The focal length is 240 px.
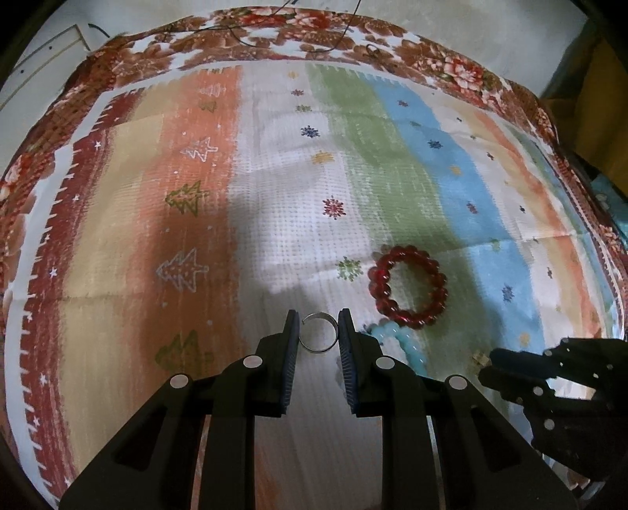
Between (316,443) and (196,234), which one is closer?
(316,443)

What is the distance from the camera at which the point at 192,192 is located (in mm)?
192

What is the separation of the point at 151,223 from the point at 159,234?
0.052 ft

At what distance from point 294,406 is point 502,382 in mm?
140

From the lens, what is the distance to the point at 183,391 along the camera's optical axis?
61 mm

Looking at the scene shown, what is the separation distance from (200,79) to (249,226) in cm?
32.7

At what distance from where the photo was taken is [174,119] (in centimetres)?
23.2

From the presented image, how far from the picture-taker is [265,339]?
9.8 cm

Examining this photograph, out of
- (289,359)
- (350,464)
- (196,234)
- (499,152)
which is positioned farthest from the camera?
(499,152)

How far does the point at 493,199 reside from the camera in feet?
0.908

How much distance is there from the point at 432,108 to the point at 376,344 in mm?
479

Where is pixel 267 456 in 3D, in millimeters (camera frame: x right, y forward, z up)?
(-33, 115, -128)

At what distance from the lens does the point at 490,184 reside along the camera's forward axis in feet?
0.955

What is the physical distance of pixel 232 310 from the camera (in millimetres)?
159

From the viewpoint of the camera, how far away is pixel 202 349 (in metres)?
0.142

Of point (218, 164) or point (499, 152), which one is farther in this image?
point (499, 152)

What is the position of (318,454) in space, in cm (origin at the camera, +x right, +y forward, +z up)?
(0.0, 12.2, -13.1)

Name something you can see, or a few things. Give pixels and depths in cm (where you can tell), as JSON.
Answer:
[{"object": "striped cloth", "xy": [275, 177], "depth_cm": 21.5}, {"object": "thin silver open ring", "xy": [319, 332]}]
